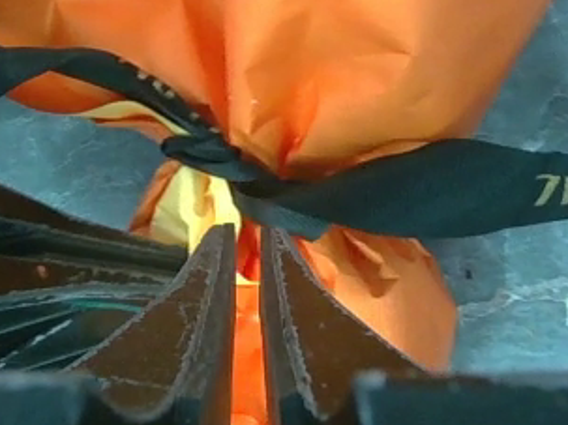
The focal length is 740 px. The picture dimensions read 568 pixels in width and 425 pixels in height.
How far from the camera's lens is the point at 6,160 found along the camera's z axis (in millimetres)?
262

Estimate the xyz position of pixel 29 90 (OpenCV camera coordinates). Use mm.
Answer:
(-69, -33, 194)

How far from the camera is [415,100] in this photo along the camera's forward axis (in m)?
0.149

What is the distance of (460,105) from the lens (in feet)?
0.510

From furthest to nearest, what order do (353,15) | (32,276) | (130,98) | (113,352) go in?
(130,98) > (32,276) > (353,15) > (113,352)

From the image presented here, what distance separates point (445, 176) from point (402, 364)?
83mm

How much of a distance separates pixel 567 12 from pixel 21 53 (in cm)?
14.1

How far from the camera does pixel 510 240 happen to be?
0.682 feet

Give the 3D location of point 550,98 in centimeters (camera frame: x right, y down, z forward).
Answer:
(7.1, -3.1, 19.5)

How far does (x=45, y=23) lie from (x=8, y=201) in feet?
0.207

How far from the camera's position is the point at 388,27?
5.33 inches

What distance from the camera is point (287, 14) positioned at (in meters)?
0.140

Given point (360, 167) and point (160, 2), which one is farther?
point (160, 2)

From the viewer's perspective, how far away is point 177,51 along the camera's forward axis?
19.5 centimetres

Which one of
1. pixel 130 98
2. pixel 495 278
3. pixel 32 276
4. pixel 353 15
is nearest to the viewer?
pixel 353 15

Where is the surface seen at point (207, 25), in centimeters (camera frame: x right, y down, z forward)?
(-2.1, -5.1, 19.6)

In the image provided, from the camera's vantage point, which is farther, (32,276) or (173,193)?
(173,193)

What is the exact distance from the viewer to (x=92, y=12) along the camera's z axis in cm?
20.1

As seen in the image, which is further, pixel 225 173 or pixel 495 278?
pixel 495 278

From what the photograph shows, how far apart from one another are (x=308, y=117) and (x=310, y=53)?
0.69 inches

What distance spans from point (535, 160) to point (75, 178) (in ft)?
0.507

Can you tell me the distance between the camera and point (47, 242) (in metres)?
0.170
